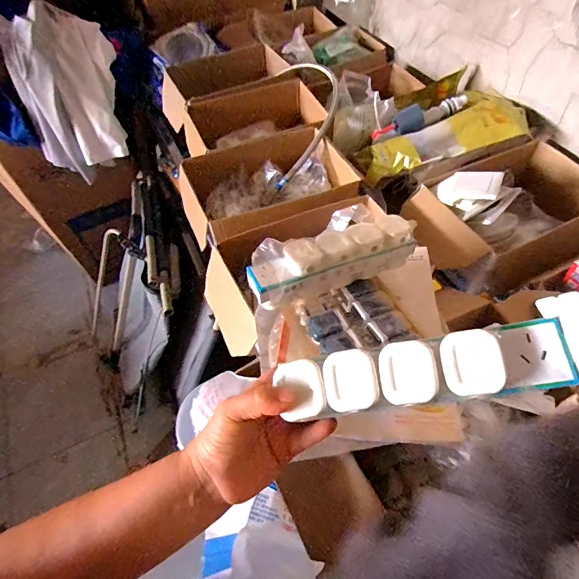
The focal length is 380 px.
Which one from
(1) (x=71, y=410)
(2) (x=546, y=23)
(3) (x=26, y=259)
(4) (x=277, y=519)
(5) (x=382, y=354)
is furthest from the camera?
(3) (x=26, y=259)

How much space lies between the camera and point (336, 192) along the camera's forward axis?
0.733m

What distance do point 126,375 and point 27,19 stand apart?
1107 mm

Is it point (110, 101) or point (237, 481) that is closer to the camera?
point (237, 481)

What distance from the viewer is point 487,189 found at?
66.9 centimetres

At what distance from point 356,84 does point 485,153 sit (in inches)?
16.33

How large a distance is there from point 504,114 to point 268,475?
0.860 meters

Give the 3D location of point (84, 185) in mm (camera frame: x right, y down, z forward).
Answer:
(-713, -360, 1353)

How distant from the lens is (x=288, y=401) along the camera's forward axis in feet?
0.932

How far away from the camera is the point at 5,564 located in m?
0.270

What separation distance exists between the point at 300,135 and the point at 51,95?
852 mm

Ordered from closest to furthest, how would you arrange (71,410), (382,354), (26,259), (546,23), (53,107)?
1. (382,354)
2. (546,23)
3. (53,107)
4. (71,410)
5. (26,259)

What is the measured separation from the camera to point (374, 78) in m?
1.153

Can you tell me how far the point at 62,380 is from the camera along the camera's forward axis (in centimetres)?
144.7

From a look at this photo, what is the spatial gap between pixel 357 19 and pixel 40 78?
100.7 cm

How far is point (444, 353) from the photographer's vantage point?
0.881 feet

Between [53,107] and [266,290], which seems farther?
[53,107]

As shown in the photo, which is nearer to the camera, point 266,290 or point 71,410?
point 266,290

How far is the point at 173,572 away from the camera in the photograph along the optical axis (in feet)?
1.183

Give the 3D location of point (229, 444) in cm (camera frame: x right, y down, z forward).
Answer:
(-4.5, 11.9, 28.8)

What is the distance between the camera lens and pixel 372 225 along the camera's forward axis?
1.611 ft

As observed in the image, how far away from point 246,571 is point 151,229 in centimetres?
99.6

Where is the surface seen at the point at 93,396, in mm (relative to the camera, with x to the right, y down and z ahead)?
(-727, 403, 1422)
